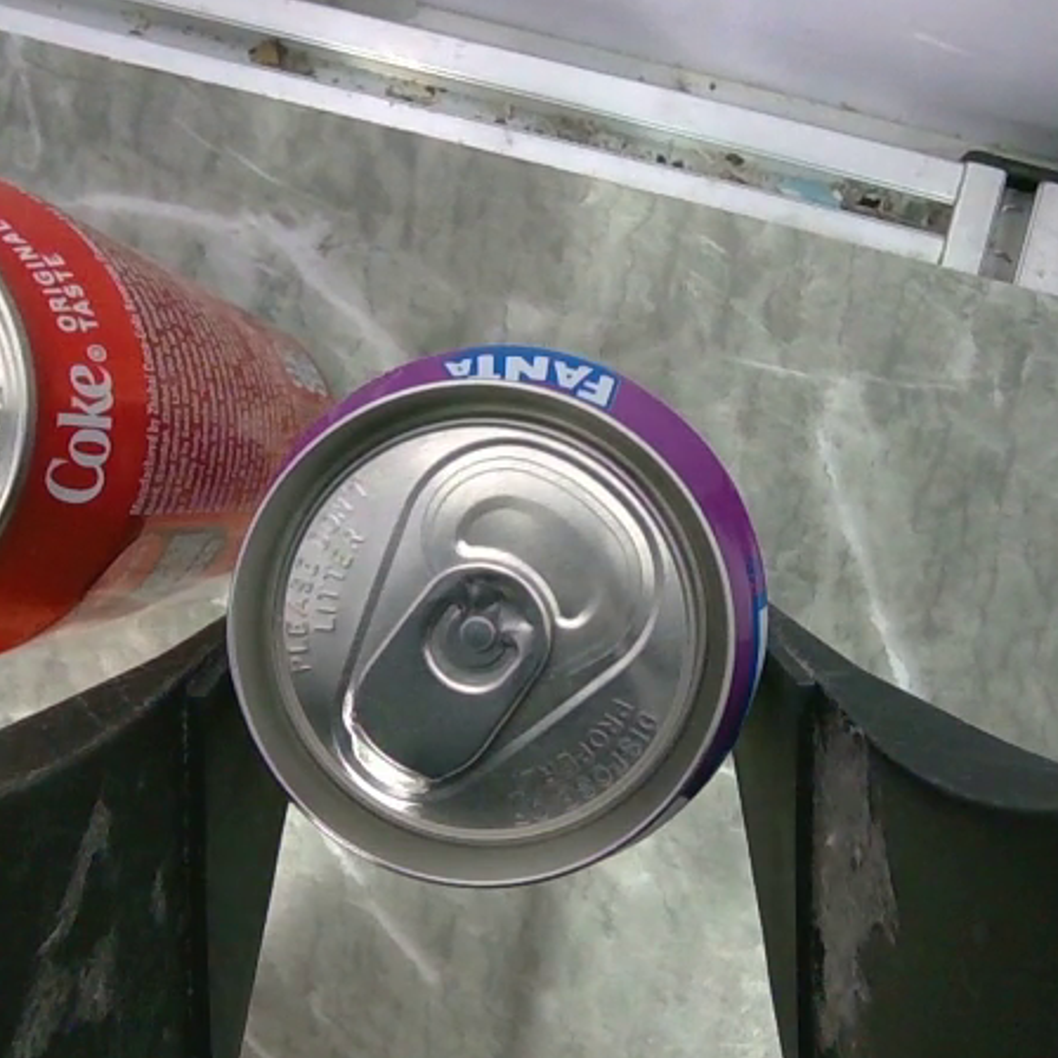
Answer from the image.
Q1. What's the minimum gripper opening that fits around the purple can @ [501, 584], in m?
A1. Something like 0.060 meters.

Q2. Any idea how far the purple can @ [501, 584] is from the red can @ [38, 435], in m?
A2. About 0.055 meters.

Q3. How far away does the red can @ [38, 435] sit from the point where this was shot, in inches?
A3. 4.1 inches.

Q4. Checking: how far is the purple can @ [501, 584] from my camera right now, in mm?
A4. 101 millimeters.

